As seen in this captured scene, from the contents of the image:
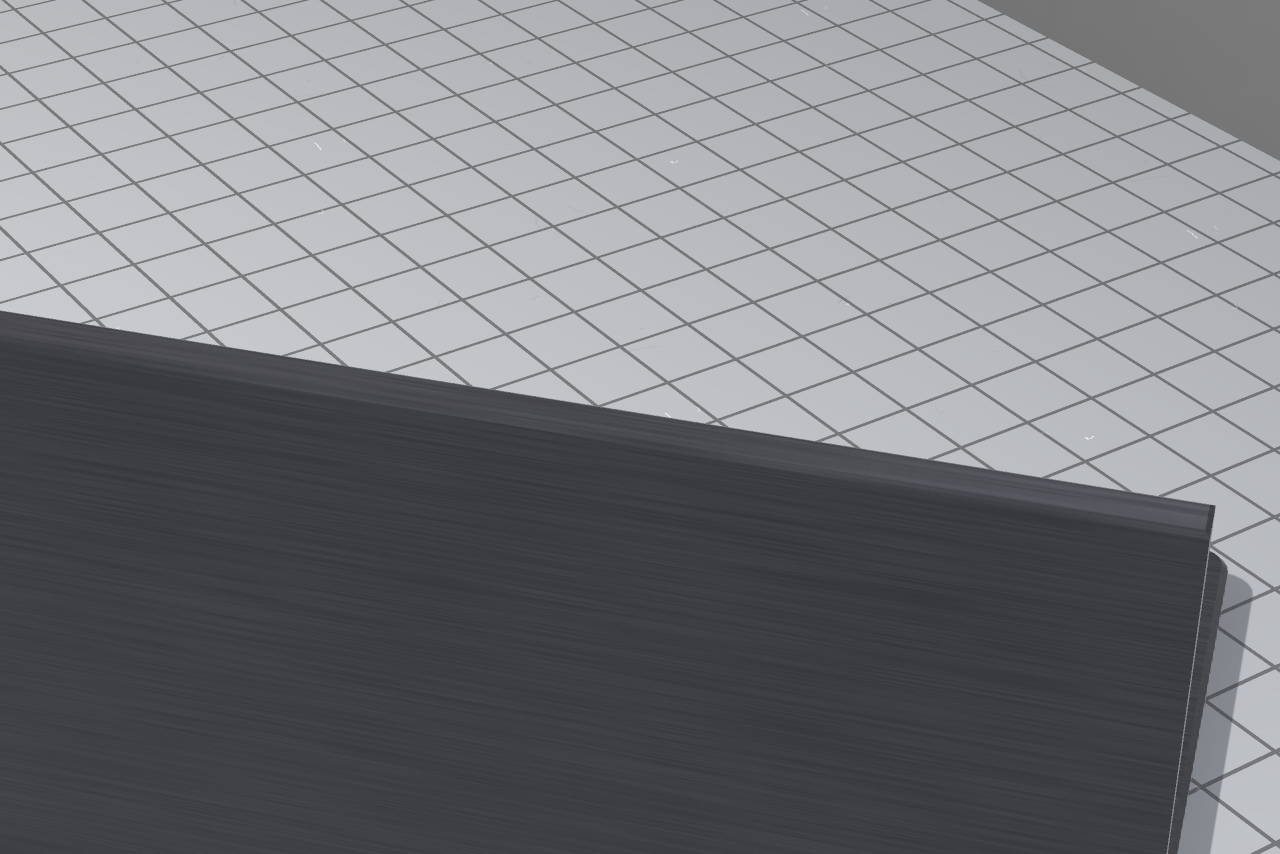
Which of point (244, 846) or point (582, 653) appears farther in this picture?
point (244, 846)

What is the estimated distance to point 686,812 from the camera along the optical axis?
0.63 metres

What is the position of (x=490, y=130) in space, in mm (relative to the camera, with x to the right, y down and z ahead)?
(-57, -113, 1112)

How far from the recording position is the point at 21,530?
2.006 feet

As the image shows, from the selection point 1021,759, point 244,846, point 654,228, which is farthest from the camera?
point 654,228

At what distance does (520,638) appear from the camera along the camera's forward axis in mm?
593

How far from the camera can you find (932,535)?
533 mm

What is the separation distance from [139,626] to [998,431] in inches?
15.04

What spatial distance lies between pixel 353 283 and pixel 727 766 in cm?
43.5

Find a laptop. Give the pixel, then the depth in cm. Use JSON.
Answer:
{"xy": [559, 626], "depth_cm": 58.6}

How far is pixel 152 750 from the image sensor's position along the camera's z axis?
26.18 inches

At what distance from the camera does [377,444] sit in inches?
21.92

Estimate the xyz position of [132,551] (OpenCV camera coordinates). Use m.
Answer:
(-0.106, 0.026, 0.606)

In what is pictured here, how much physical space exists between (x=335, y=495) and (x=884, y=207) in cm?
52.2

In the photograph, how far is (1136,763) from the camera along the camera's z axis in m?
0.57

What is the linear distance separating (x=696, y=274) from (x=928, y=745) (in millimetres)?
452

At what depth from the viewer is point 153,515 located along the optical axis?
594 mm

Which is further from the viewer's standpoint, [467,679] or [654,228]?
[654,228]
